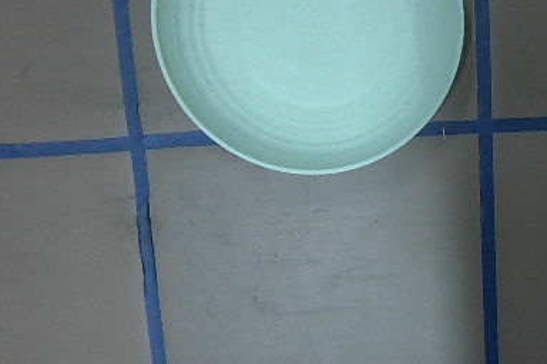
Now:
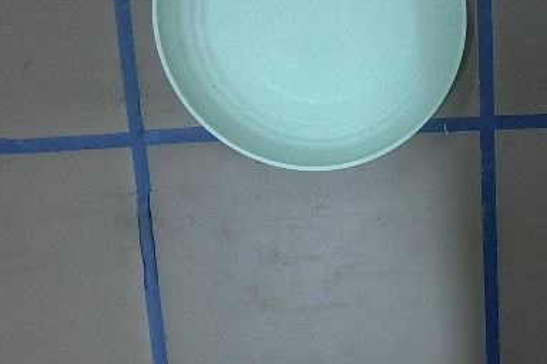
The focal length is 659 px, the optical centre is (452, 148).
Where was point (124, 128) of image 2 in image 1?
[123, 132]
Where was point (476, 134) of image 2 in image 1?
[474, 137]
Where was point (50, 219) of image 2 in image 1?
[49, 223]
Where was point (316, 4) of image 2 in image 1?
[315, 9]
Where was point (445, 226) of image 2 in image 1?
[443, 229]
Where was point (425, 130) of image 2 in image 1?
[423, 133]
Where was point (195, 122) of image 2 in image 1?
[194, 127]
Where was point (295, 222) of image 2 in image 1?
[294, 226]
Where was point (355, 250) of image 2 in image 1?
[354, 254]
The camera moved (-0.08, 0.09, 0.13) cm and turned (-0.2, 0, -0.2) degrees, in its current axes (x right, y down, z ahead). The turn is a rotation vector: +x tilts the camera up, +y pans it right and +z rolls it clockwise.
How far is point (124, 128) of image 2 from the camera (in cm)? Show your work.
In image 1: (123, 132)
Lens distortion: small
Corrected for the turn = (123, 132) rotated by (0.2, 0, 0.2) degrees = (123, 129)
Disparity in x = 123 - 124 = -1 px, too small to triangulate
Depth by eye ~ 45.6 cm
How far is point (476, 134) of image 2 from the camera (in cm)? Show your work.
In image 1: (474, 137)
Lens distortion: small
Corrected for the turn = (474, 137) rotated by (0.2, 0, 0.2) degrees = (474, 135)
Disparity in x = 474 - 476 = -2 px, too small to triangulate
Depth by eye ~ 46.5 cm
